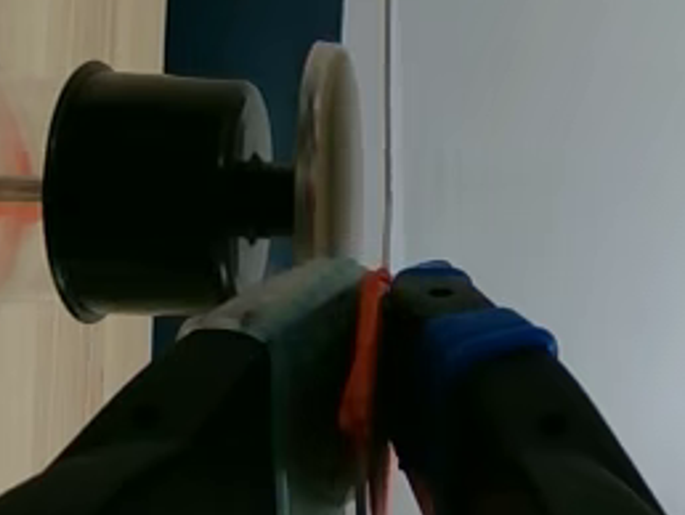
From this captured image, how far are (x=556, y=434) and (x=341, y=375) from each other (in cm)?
3.4

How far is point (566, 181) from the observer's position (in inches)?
54.91

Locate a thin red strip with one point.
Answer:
[362, 370]

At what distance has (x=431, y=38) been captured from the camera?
1219mm

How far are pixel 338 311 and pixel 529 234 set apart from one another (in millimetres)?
1406

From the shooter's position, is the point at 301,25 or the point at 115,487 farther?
the point at 301,25

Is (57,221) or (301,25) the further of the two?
(301,25)

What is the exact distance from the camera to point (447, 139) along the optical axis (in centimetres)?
135.5

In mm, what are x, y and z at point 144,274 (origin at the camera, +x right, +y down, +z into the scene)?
(-27, 2, 147)

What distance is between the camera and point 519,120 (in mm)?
1309

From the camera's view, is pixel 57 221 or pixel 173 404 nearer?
pixel 173 404

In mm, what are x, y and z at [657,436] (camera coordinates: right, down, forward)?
(611, 349, 1959)

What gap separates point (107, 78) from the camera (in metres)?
0.152

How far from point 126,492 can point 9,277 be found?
0.078 meters

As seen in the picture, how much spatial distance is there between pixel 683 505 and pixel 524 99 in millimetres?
1298

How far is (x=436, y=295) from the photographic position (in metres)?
0.115

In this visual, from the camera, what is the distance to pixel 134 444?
0.292 ft

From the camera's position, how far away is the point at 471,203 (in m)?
1.455
